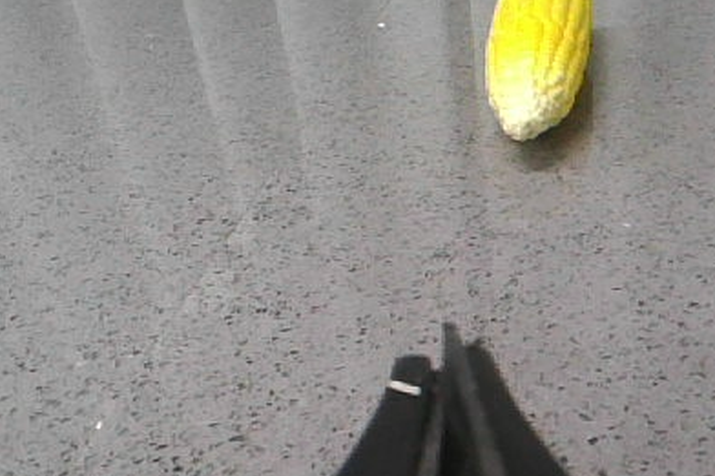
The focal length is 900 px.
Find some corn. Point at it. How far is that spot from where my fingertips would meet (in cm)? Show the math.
Where the fingertips would meet: at (453, 422), depth: about 11.7 cm
Corn: at (538, 37), depth: about 39.7 cm
Ahead = object depth - fingertip depth = 39.7 - 11.7 = 28.0 cm
Right of the fingertips: about 4.5 cm
Down from the fingertips: about -9.3 cm
Total distance = sqrt(ahead^2 + right^2 + down^2) = sqrt(28.0^2 + 4.5^2 + (-9.3)^2) = 29.8 cm
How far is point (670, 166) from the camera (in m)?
0.361
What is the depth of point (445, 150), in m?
0.398
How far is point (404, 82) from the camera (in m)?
0.481
